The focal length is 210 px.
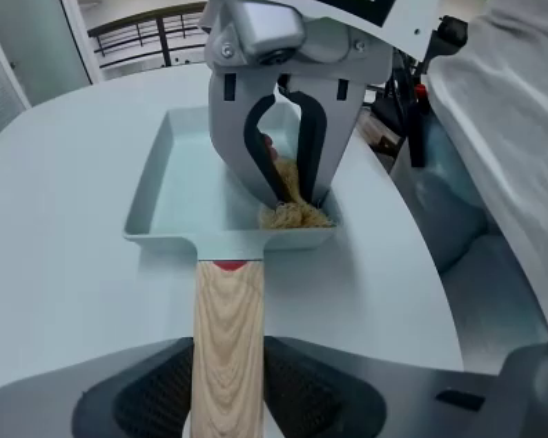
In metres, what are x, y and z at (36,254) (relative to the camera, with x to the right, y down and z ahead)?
(-0.240, 0.033, 0.126)

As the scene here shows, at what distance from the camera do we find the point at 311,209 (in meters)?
0.163

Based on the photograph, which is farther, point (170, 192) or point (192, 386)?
point (170, 192)

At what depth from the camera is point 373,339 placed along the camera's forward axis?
0.139 meters

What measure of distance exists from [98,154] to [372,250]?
36.0 cm

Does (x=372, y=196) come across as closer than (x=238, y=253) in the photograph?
No

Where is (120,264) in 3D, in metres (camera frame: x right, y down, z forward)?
(-0.128, 0.038, 0.143)

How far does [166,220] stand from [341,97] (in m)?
0.168

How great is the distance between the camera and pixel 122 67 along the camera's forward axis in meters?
1.563

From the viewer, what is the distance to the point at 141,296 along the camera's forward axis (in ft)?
0.430

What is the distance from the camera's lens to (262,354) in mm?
90

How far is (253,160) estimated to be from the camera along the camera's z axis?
13.9cm

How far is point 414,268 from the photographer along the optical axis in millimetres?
182

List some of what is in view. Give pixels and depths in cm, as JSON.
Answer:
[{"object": "wooden handle", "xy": [229, 382], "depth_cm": 7.6}, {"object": "pale blue rectangular pan", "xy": [192, 188], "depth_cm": 20.1}]

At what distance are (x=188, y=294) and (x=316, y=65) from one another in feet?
0.557

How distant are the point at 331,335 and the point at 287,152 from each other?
0.653 ft

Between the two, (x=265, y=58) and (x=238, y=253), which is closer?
(x=265, y=58)

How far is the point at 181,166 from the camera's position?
21.9cm
